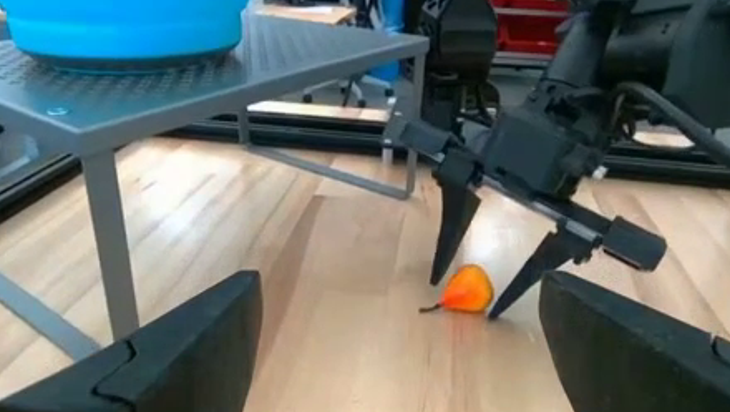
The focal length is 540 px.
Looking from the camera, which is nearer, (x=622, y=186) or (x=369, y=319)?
(x=369, y=319)

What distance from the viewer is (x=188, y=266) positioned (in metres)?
0.411

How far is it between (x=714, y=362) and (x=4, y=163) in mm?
3143

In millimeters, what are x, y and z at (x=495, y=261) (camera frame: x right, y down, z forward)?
(105, 45, 437)

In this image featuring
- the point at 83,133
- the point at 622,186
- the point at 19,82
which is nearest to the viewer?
the point at 83,133

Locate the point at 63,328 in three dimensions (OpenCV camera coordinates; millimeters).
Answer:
(-193, 78, 339)

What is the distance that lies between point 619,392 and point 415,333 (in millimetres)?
279

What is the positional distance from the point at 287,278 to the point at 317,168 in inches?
8.18

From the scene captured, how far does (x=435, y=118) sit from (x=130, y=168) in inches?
13.25

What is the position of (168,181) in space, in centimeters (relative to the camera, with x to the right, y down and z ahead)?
(-20.2, -2.5, 54.7)

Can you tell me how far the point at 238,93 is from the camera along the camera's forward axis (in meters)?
0.297

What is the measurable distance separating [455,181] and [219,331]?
29.2cm

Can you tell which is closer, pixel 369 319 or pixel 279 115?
pixel 369 319

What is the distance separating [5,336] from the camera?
0.332 meters

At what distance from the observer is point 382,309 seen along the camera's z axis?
1.228ft

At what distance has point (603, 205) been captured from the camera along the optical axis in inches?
21.23

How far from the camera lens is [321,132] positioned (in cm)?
64.9

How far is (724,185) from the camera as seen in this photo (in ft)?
1.931

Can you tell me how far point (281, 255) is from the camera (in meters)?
0.432

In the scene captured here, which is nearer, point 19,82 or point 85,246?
point 19,82

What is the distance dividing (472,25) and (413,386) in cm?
37.6

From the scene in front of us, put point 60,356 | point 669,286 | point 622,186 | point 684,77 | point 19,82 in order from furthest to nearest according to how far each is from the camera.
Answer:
point 622,186, point 669,286, point 60,356, point 19,82, point 684,77

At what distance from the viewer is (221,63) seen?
0.347 metres
